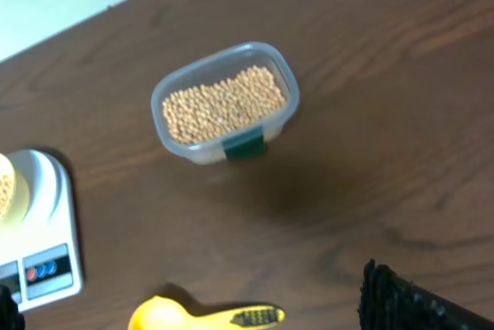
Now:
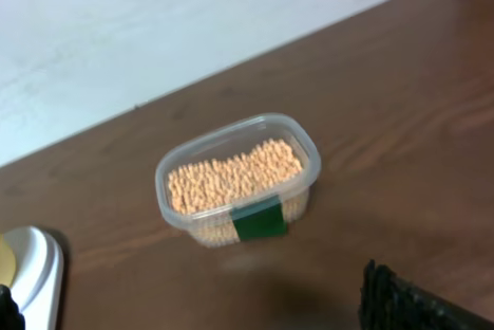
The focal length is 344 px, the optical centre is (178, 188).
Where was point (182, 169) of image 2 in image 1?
[173, 95]
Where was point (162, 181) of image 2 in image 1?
[158, 111]
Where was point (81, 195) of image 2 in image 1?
[70, 111]
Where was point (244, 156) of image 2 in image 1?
[229, 80]
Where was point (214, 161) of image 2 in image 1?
[202, 86]
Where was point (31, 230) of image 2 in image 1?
[32, 153]
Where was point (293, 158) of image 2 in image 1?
[274, 85]
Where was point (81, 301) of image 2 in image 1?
[94, 214]
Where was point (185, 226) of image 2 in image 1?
[184, 154]
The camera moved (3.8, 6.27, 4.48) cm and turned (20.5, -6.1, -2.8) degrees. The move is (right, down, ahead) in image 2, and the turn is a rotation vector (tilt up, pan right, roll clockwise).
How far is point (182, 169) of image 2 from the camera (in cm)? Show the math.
In image 1: (173, 95)
Lens distortion: small
Without the rotation = (173, 95) rotated by (-20.5, 6.1, 2.8) degrees = (211, 221)
Shift in y = 221 − 169 = 52 px
Pixels from centre = 221 − 188 = 33 px
Depth = (focal length × move down − pixels from centre × move ahead) ÷ shift = (344 × 6.27 − 33 × 4.48) ÷ 52 = (2156.88 − 147.84) ÷ 52 = 2009.04 ÷ 52 = 38.6 cm
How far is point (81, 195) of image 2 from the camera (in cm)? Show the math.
In image 1: (70, 111)
Lens distortion: small
Without the rotation = (70, 111) rotated by (-20.5, 6.1, 2.8) degrees = (112, 232)
Shift in y = 232 − 195 = 37 px
Pixels from centre = 232 − 188 = 44 px
Depth = (focal length × move down − pixels from centre × move ahead) ÷ shift = (344 × 6.27 − 44 × 4.48) ÷ 37 = (2156.88 − 197.12) ÷ 37 = 1959.76 ÷ 37 = 53.0 cm
